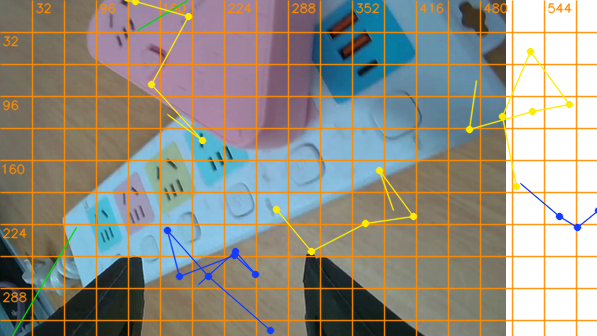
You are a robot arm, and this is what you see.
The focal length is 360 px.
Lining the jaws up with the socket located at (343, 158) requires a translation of 5 cm right and 0 cm up.
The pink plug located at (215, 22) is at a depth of 14 cm.
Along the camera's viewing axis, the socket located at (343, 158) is 15 cm out.
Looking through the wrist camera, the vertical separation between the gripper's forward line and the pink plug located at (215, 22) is 5 cm up.
